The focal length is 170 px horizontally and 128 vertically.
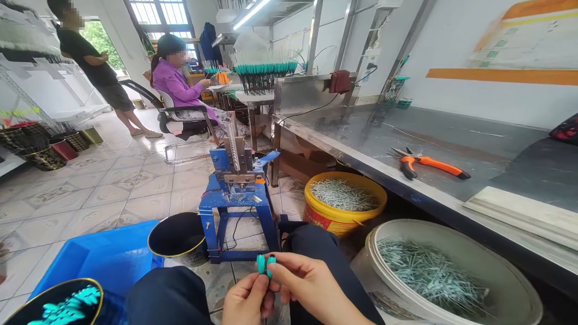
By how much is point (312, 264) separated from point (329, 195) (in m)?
0.572

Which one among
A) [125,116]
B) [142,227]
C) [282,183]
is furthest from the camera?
[125,116]

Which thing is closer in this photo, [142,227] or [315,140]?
[315,140]

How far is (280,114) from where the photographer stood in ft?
2.905

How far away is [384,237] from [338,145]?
22.35 inches

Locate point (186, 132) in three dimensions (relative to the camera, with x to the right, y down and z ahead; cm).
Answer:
(-96.1, -37.9, 150.2)

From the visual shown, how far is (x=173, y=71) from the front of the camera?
1.166 meters

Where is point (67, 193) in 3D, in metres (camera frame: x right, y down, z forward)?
(-1.902, 0.349, 1.128)

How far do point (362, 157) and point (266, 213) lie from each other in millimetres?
342

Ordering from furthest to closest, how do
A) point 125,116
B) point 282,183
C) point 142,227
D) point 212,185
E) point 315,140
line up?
point 125,116 → point 282,183 → point 142,227 → point 315,140 → point 212,185

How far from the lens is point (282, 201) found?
3.798 feet

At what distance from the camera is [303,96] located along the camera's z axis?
93.4 centimetres

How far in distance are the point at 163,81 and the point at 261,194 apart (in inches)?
54.51

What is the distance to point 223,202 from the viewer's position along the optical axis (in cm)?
51.0

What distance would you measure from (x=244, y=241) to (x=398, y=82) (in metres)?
1.297

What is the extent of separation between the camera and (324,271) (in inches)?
9.19

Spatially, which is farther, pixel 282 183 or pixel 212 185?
pixel 282 183

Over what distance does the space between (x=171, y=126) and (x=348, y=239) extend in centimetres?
162.7

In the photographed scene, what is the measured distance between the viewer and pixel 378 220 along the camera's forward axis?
2.797ft

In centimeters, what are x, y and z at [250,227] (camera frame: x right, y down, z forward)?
(-21.4, 48.7, 92.9)

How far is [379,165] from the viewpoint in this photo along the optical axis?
466 mm

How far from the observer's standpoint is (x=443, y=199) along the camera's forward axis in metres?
0.370

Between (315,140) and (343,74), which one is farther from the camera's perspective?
(343,74)
